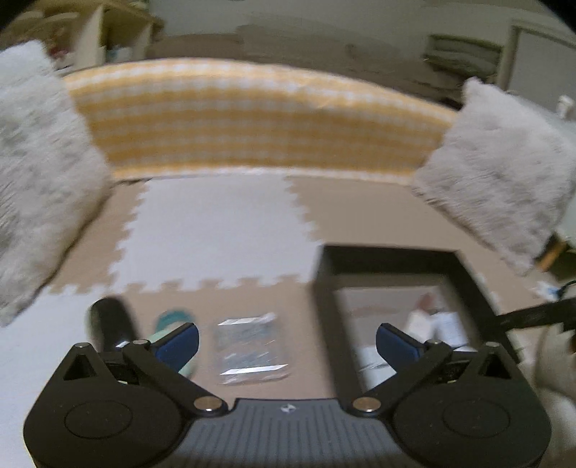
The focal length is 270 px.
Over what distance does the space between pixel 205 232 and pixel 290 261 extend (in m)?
0.130

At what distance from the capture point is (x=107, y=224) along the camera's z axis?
1.166 ft

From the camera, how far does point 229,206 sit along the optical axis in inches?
16.90

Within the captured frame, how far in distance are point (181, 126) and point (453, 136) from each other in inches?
22.93

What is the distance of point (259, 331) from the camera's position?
26.5 cm

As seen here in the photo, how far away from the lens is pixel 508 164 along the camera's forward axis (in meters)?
0.382

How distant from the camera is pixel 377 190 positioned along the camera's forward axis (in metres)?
0.557

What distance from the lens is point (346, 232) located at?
1.377ft

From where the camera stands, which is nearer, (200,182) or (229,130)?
(229,130)

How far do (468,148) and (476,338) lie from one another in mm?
429

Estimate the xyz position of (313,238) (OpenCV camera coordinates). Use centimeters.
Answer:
(3.9, -3.6, 39.5)

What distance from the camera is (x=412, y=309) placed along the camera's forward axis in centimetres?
30.9

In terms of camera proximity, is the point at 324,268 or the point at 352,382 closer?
the point at 352,382

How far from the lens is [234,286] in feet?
1.007

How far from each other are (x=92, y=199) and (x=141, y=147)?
15.8cm

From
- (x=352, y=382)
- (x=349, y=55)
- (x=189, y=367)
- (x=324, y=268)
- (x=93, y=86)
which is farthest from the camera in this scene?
(x=349, y=55)

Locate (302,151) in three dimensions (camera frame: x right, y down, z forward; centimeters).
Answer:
(3.1, -22.4, 51.0)

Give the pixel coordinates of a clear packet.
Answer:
(248, 351)
